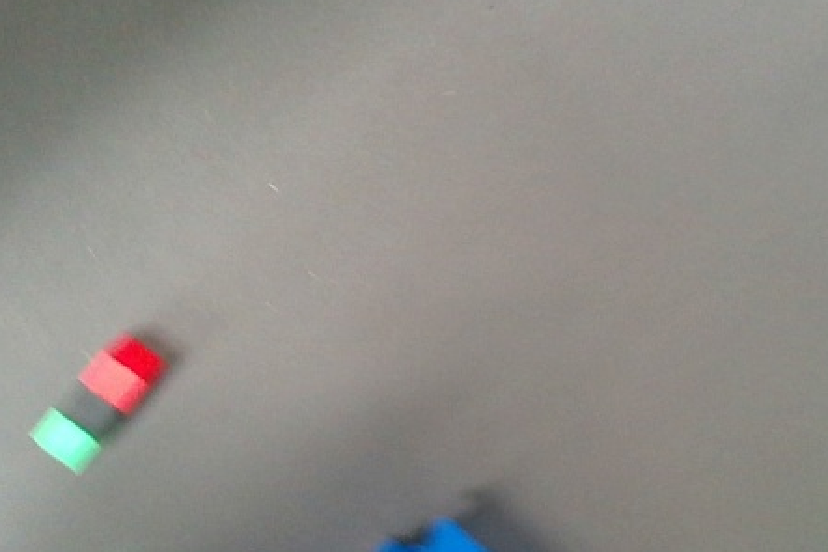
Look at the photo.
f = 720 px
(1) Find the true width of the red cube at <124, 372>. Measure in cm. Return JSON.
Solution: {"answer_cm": 4.5}
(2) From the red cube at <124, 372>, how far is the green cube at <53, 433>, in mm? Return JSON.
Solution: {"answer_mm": 96}
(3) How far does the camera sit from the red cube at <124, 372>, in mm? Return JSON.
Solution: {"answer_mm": 536}
